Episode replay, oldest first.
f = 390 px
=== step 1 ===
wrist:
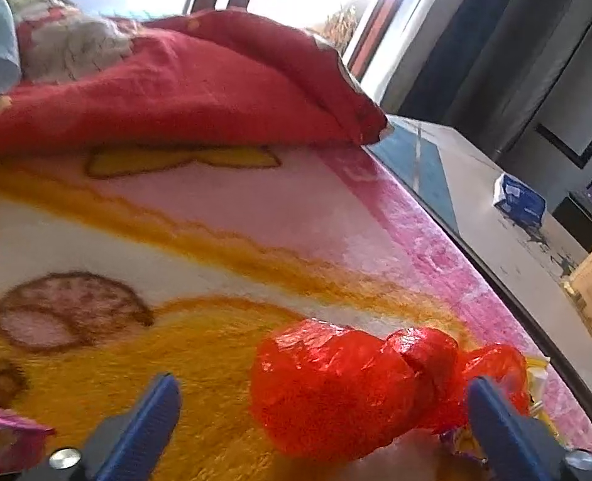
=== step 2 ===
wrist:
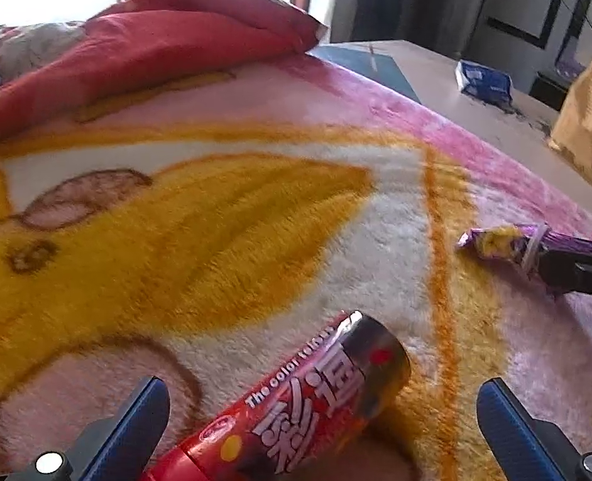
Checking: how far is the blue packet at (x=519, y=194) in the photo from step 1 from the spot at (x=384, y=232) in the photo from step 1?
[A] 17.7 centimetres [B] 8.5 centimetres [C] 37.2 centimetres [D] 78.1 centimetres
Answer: D
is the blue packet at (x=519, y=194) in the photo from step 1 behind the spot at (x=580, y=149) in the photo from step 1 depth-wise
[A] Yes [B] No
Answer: B
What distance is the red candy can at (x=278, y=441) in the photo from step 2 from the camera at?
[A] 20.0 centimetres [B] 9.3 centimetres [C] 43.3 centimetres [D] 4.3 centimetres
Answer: B
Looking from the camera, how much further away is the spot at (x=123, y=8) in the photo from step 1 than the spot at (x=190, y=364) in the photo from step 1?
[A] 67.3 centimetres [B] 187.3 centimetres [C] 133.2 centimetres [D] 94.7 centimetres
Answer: D
